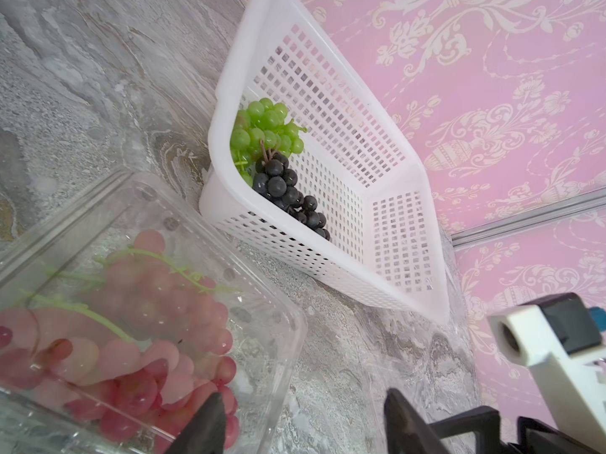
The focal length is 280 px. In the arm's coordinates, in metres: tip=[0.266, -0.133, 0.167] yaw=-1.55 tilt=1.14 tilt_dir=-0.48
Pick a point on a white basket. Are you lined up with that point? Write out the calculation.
White basket: at (399, 240)
Where the gripper would land if lowered straight down: (138, 395)
Offset right in the image ≈ 0.312 m
Offset up in the image ≈ 0.202 m
Image right, in the arm's axes = (cos(yaw), sin(yaw)) = (cos(-1.55), sin(-1.55)) = (0.021, -1.000)
Image up, in the arm's axes = (-sin(yaw), cos(yaw)) = (1.000, 0.021)
Move = offset right × image right + offset up × image up = 0.312 × (0.021, -1.000) + 0.202 × (1.000, 0.021) = (0.209, -0.308) m
Target = tip + move = (0.266, -0.133) + (0.209, -0.308) = (0.475, -0.441) m
Length of the move = √(0.209² + (-0.308)²) = 0.372 m
Lined up (within 0.02 m)? 0.372 ≥ 0.02, so no
